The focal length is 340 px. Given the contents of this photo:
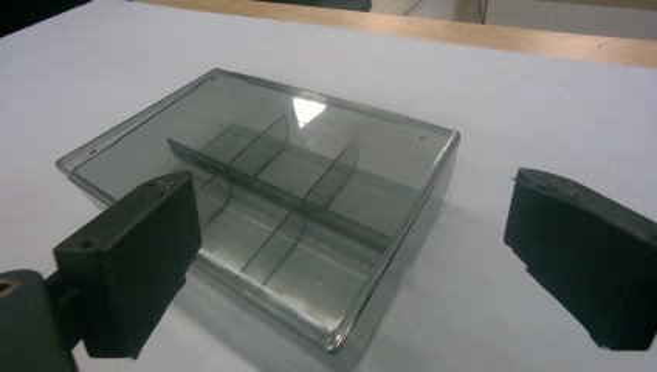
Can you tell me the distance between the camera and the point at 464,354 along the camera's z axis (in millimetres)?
147

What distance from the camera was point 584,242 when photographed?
0.226 feet

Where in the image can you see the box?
(264, 194)

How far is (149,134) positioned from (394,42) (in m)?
0.260

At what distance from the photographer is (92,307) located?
0.201 ft

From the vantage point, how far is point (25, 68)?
16.15 inches

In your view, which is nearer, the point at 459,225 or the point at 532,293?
the point at 532,293

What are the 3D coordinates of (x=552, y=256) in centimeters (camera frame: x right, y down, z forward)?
(5.2, 1.6, 7.7)

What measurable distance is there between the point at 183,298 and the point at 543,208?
0.172m

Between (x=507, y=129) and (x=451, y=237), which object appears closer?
(x=451, y=237)

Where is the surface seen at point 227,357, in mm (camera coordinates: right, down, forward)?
(-47, 80, 157)

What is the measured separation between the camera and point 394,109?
0.902 ft

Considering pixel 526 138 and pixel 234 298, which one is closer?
pixel 234 298

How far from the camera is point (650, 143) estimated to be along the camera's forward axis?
22.1 centimetres

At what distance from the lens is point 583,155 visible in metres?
0.219

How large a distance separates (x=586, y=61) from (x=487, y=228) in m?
0.214

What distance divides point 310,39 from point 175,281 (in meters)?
0.358

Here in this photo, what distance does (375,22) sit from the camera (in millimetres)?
439
